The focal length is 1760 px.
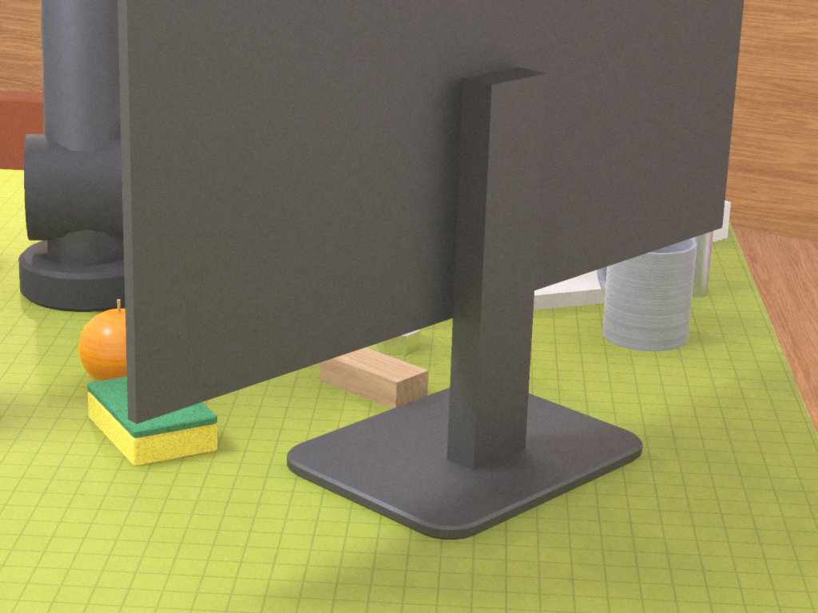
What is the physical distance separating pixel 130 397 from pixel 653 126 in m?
0.490

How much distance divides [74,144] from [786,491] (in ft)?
2.191

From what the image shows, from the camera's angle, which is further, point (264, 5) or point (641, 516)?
point (641, 516)

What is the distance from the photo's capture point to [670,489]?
1214 millimetres

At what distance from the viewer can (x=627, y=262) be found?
1.448m

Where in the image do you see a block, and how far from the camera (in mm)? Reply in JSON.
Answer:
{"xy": [376, 377], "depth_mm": 1336}

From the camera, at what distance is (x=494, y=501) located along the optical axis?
3.822 ft

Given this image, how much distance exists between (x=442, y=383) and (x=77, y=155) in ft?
1.239

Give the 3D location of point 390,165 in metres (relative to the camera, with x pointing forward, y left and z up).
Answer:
(1.108, 0.012, 0.089)

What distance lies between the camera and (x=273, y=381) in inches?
54.23

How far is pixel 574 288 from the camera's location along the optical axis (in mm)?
1568

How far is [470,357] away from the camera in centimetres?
118.7

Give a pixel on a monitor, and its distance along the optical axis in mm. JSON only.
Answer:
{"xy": [408, 212], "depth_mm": 1132}

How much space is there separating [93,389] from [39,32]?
467.4cm

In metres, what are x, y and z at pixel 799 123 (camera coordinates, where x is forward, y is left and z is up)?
(4.711, -1.045, 0.491)

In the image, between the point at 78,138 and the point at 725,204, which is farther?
the point at 725,204

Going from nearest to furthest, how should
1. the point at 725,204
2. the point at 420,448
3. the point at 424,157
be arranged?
the point at 424,157
the point at 420,448
the point at 725,204

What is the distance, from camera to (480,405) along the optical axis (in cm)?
119.6

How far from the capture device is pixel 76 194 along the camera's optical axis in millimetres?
1487
